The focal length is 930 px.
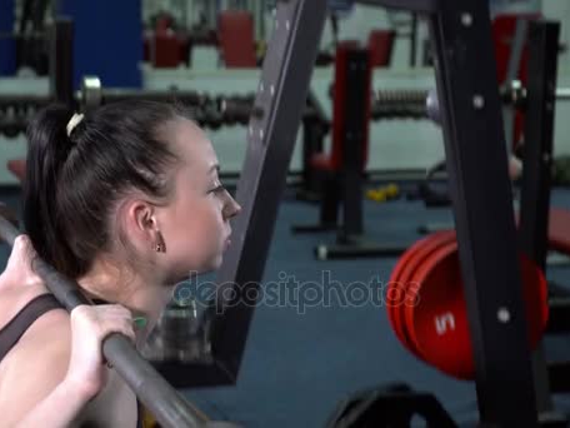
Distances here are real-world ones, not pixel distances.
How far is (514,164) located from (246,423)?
110 centimetres

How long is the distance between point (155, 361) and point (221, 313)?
0.57 ft

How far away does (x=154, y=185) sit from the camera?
1007mm

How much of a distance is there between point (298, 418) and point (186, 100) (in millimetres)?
940

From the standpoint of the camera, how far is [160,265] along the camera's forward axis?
1036 mm

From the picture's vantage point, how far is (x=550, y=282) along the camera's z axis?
334 cm

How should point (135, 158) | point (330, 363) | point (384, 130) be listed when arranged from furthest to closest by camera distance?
point (384, 130), point (330, 363), point (135, 158)

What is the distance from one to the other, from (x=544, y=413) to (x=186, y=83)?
3405 mm

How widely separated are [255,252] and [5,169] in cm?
332

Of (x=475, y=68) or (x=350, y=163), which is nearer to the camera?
(x=475, y=68)

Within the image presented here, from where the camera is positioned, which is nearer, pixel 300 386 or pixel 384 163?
pixel 300 386

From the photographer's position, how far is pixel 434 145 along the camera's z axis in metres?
5.56

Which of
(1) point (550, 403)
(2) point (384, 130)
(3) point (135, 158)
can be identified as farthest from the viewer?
(2) point (384, 130)

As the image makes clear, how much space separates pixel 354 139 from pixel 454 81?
2354 millimetres

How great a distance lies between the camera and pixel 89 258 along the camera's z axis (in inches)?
41.8

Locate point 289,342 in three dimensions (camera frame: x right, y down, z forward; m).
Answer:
(0.01, 0.37, 2.69)

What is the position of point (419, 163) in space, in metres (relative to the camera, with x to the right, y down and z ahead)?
(0.81, -0.30, 5.57)

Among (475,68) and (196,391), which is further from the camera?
(196,391)

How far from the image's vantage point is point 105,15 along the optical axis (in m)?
4.76

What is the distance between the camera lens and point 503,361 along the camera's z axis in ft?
4.53

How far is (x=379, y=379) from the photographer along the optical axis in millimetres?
2409

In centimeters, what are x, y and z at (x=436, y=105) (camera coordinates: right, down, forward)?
(24, -17, 149)

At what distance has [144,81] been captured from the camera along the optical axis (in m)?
4.99
